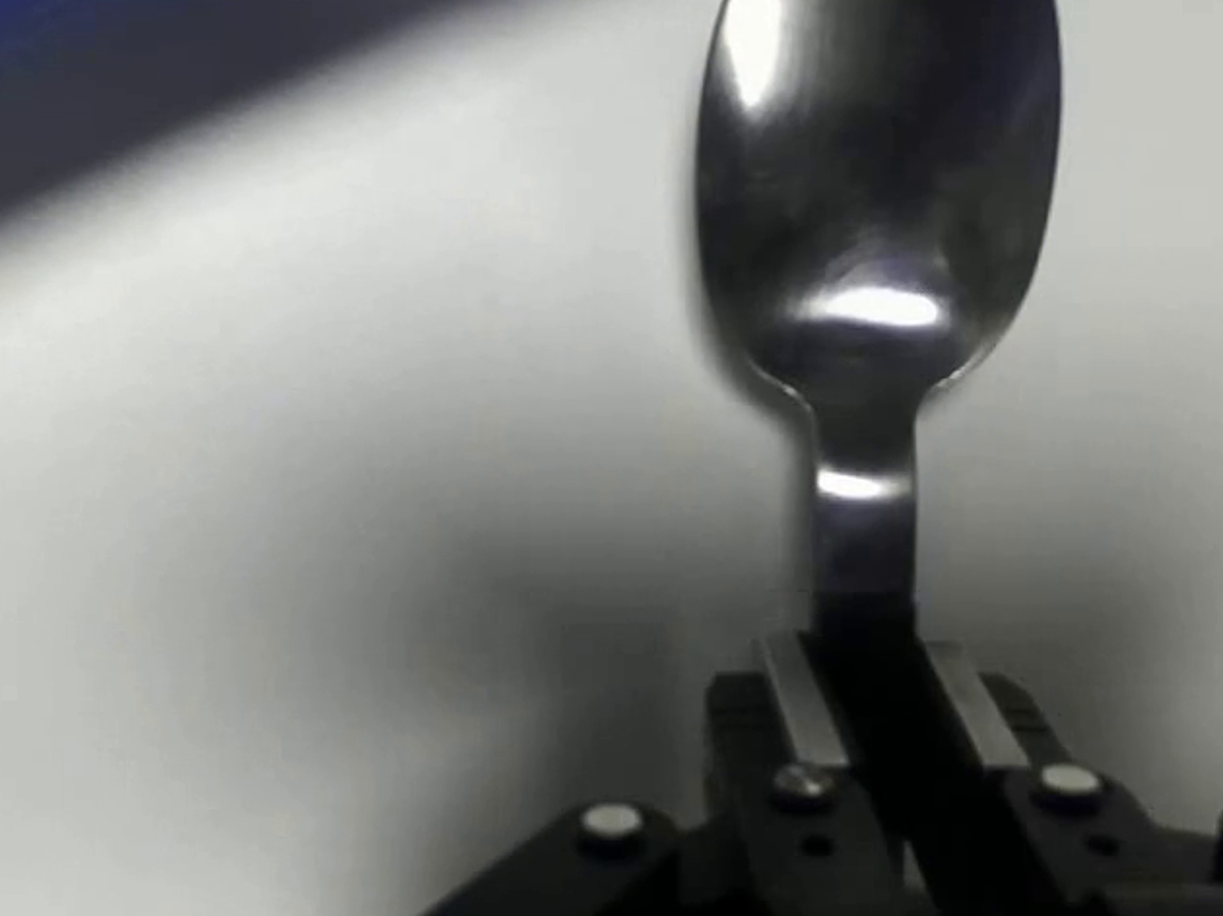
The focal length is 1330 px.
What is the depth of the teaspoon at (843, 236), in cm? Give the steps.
True size ≈ 4.2 cm
Edge pixels: (698, 226), (1038, 251)
Size in pixels = √((1038 - 698)² + (251 - 226)²) = 341 px
Distance from the camera = focal length · true size / size in pixels = 1330 · 4.2 / 341 = 16.4 cm
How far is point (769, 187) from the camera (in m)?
0.157
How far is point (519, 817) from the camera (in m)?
0.177
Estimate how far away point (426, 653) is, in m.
0.171
